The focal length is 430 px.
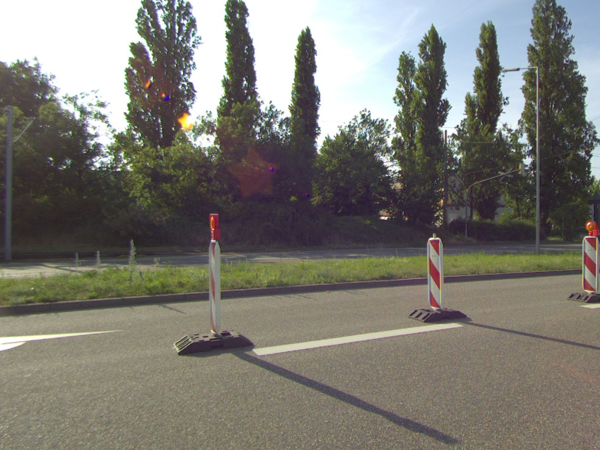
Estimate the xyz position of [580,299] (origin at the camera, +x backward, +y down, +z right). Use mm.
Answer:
(-7567, 1341, 5234)

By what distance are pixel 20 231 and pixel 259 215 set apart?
48.5ft

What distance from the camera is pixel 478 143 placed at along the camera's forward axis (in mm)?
34759

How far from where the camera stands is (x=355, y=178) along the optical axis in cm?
3446

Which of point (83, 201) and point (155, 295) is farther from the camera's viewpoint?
point (83, 201)

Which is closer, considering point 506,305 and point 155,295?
point 506,305

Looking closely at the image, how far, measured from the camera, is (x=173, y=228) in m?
28.7

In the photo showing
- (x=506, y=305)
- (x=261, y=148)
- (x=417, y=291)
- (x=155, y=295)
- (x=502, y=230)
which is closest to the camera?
(x=506, y=305)

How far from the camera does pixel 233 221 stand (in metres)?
30.0

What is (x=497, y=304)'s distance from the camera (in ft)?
23.2

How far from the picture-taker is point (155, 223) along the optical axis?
29.0 meters

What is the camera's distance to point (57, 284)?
8194 millimetres

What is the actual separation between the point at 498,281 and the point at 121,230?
23108 millimetres

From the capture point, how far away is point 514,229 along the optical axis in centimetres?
3951

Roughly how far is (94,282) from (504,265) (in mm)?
9807

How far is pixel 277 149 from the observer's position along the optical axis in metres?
30.6

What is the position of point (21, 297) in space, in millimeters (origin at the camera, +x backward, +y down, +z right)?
(-7296, 1080, -4323)

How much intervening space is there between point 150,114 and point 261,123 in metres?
24.1

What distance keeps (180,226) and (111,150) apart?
749 centimetres

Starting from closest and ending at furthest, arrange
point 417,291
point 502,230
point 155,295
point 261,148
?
point 155,295
point 417,291
point 261,148
point 502,230

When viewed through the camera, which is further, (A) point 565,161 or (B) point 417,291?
(A) point 565,161

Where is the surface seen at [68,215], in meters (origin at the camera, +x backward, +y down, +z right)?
(-29.55, -0.62, -14.71)

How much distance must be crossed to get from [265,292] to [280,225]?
21.3 m
